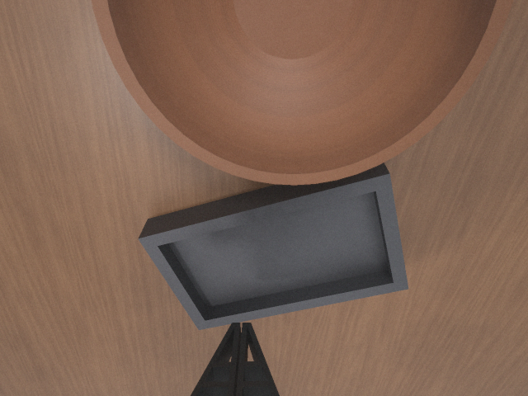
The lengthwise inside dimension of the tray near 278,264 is 3.6 in.
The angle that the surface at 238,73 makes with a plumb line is 56 degrees.
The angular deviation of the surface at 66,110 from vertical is 90 degrees.
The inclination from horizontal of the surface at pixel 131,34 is 75 degrees.
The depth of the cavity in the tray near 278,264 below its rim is 0.3 in.
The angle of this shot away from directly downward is 33 degrees.
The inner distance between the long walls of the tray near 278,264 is 2.0 in.
